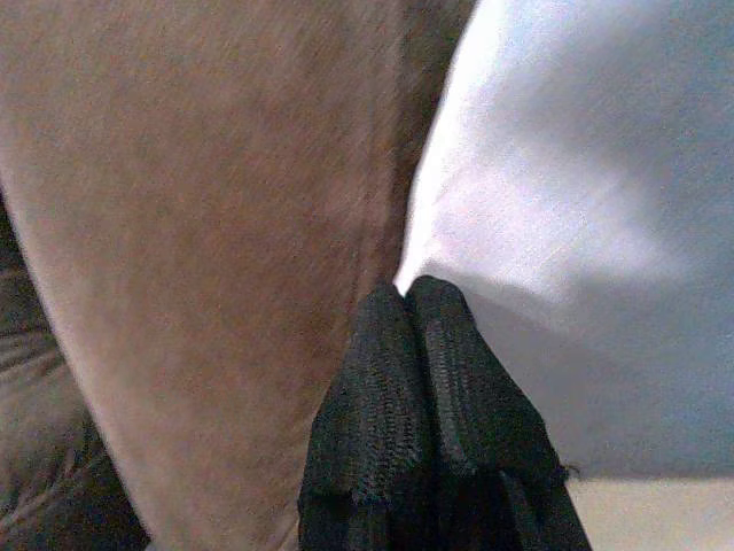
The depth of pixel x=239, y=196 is 13 centimeters.
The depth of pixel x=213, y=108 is 12 centimeters.
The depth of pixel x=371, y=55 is 11 centimeters.
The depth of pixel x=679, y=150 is 8 centimeters.
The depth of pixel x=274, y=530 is 19 centimeters.
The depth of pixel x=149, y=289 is 16 centimeters.
